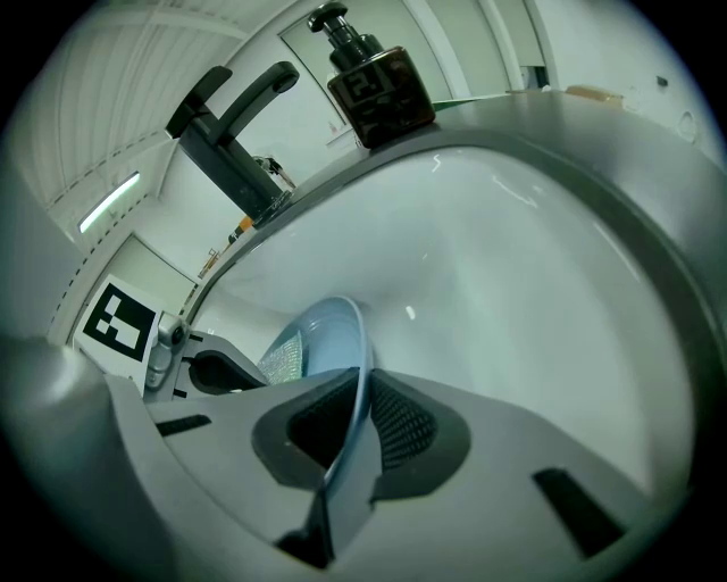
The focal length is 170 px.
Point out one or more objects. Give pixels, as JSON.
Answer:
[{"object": "dark soap dispenser", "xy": [375, 80]}, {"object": "black faucet", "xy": [233, 119]}]

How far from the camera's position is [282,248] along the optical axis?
0.18 meters

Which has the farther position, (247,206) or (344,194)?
(247,206)

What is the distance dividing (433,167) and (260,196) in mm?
182

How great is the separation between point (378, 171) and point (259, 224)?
155 millimetres

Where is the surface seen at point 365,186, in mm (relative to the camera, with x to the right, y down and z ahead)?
(0, -81, 128)

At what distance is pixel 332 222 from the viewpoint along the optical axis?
15.3cm

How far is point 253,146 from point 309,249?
3.13m

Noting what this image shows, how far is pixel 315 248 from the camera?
0.575 feet

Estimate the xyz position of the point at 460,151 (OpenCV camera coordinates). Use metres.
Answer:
(0.059, -0.084, 0.082)

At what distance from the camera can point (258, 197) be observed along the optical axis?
0.17 metres

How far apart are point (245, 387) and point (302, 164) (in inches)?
115.98

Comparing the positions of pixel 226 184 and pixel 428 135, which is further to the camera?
pixel 226 184

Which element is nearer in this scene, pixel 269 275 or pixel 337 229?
pixel 337 229

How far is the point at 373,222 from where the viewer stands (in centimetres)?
14.5

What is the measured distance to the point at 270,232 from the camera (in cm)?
17.3

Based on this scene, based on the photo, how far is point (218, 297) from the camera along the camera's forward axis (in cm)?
25.8

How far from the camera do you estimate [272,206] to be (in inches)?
6.92
